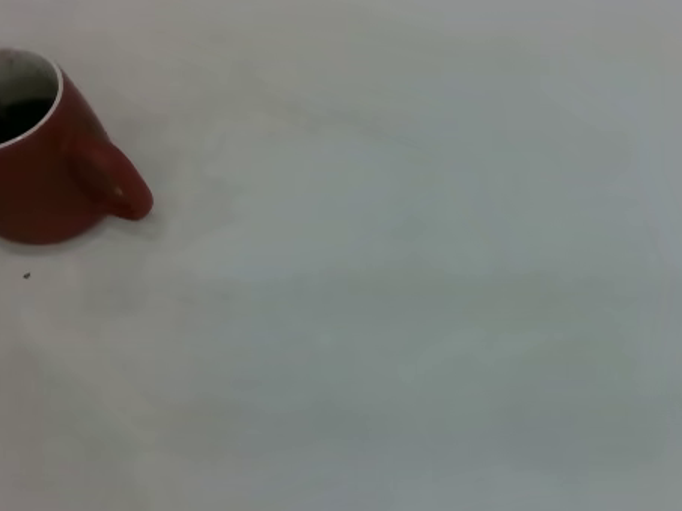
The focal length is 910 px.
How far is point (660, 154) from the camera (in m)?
0.611
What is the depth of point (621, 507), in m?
0.492
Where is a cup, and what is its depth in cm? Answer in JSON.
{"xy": [32, 174], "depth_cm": 52.7}
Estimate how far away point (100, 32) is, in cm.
67.5
